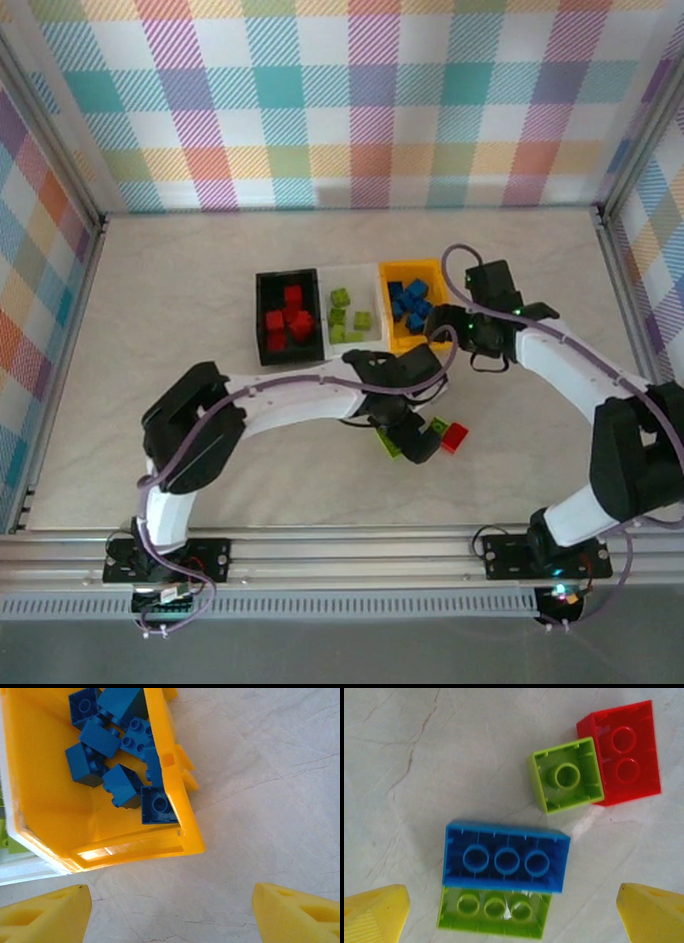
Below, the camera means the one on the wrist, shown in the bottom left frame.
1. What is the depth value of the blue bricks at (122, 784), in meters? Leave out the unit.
0.171
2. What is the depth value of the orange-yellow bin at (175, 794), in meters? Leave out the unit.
0.115
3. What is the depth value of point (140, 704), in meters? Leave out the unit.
0.178
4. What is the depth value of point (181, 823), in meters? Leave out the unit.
0.131
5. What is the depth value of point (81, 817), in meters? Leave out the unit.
0.202
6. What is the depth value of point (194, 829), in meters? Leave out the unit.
0.136
